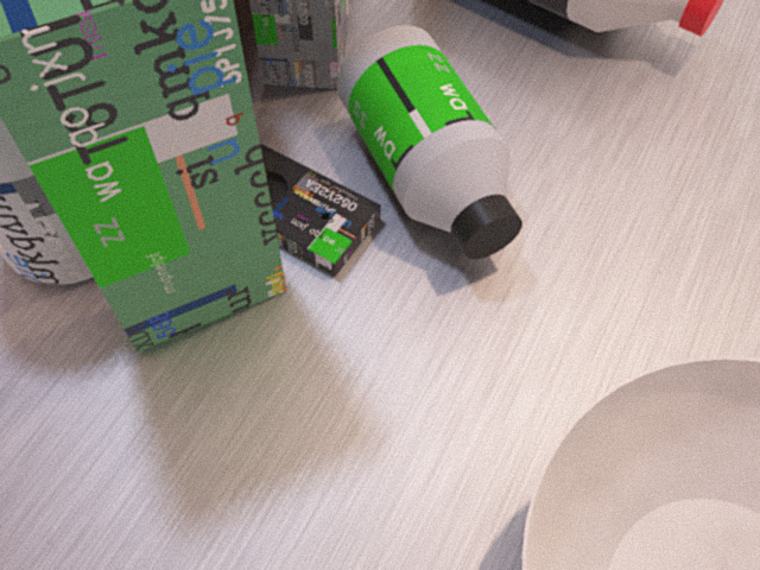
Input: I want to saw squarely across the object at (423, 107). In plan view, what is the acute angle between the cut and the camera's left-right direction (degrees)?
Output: 25
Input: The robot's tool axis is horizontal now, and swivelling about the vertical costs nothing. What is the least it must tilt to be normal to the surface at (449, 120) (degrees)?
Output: 89
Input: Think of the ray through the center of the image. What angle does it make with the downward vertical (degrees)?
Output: 31
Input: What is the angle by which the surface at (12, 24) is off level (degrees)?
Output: 0
